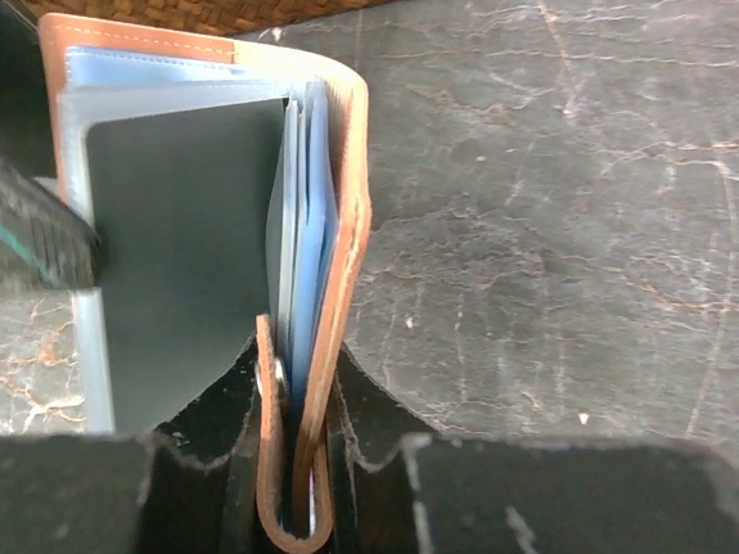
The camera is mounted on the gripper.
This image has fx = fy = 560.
**Question:** What's the camera depth reading for the point at 240,188?
[A] 1001 millimetres
[B] 120 millimetres
[C] 243 millimetres
[D] 493 millimetres
**Answer:** B

**Question:** In this picture, how far from the camera is the point at 140,102?
[A] 192 millimetres
[B] 109 millimetres
**Answer:** B

**Question:** how about the point at 668,127, is it farther than 110 millimetres from the camera
[A] Yes
[B] No
**Answer:** A

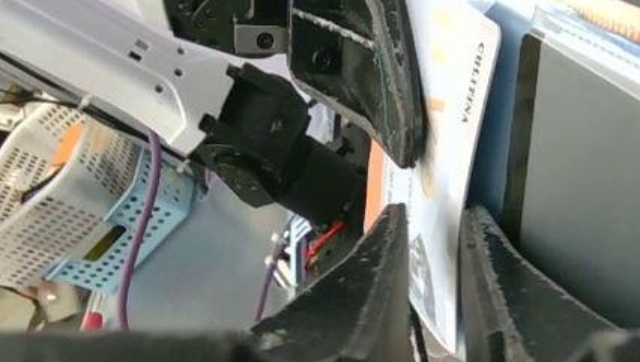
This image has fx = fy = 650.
**Question:** What's the camera depth reading for the point at 577,33?
[A] 192 millimetres
[B] 105 millimetres
**Answer:** B

**Question:** In this picture, how far from the camera is the point at 427,254?
[A] 164 millimetres
[B] 85 millimetres
**Answer:** A

**Question:** how about the point at 51,202, is it farther than 400 millimetres from the camera
[A] Yes
[B] No
**Answer:** A

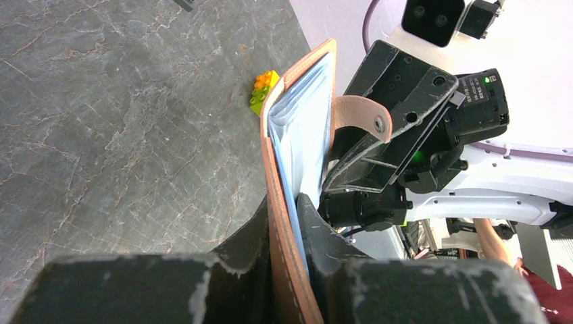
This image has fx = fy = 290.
**Question:** What's the camera depth reading for the point at 455,175?
[A] 96 millimetres
[B] 346 millimetres
[C] 182 millimetres
**Answer:** B

**Question:** In this picture, how far from the camera is the point at 192,172?
[A] 472 millimetres
[B] 311 millimetres
**Answer:** B

**Question:** how about the point at 434,229, is it farther than 570 millimetres from the camera
[A] No
[B] Yes
**Answer:** B

